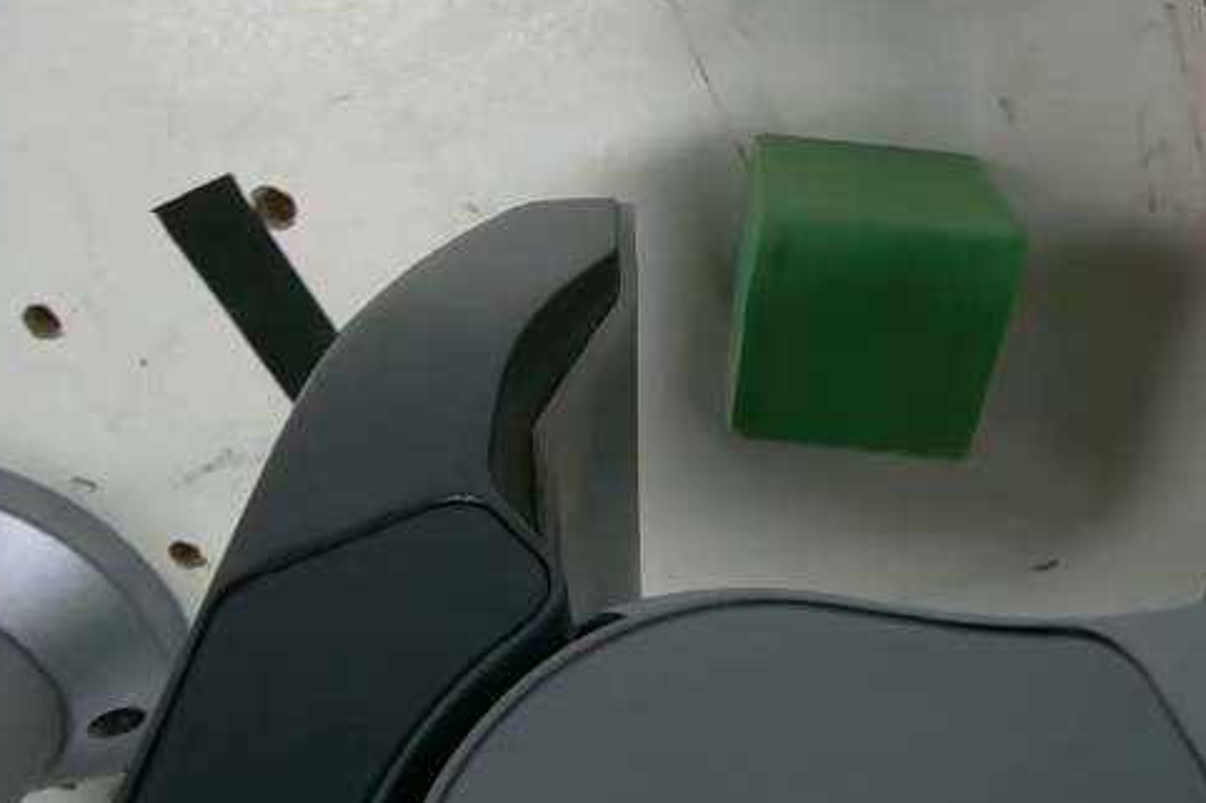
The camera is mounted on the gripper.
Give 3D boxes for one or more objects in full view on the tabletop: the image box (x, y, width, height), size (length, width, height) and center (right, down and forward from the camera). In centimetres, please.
- green cube: [728, 138, 298, 320]; [4.1, 4.0, 4.2]; [4.3, -2.1, 16.8] cm

